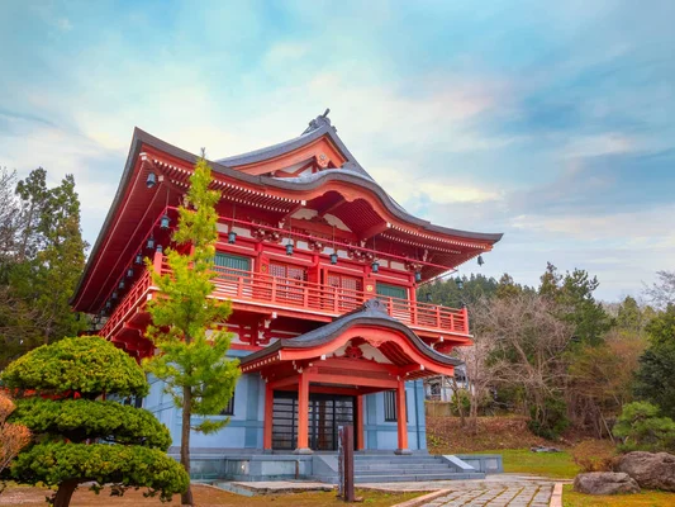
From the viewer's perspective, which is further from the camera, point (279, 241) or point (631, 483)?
point (279, 241)

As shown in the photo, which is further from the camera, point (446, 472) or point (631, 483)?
point (446, 472)

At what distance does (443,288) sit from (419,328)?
49.3 meters

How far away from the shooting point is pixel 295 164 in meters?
18.3

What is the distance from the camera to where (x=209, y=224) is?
9897 mm

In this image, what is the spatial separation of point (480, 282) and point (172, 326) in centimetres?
7157

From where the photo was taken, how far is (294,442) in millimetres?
15322

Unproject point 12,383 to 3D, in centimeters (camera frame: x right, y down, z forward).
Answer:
(-421, 168, 672)

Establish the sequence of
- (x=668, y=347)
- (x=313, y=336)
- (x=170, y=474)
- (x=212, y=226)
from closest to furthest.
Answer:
(x=170, y=474), (x=212, y=226), (x=313, y=336), (x=668, y=347)

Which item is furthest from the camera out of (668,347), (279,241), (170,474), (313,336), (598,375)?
(598,375)

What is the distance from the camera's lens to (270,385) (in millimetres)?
14847

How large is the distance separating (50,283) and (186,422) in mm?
18469

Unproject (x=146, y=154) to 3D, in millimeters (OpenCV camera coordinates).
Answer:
(-4637, -2411, 12657)

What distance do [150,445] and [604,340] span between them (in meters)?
32.3

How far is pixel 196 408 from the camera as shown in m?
9.26

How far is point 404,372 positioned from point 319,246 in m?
4.95

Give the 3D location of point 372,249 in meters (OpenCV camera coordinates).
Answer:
(1.26, -0.16, 18.75)

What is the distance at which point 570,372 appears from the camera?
3061cm

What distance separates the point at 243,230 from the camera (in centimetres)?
1608

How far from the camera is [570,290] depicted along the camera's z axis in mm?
37788

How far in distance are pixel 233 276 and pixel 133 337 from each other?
4796 mm

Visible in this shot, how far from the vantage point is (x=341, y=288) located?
1677 centimetres

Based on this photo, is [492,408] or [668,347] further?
[492,408]
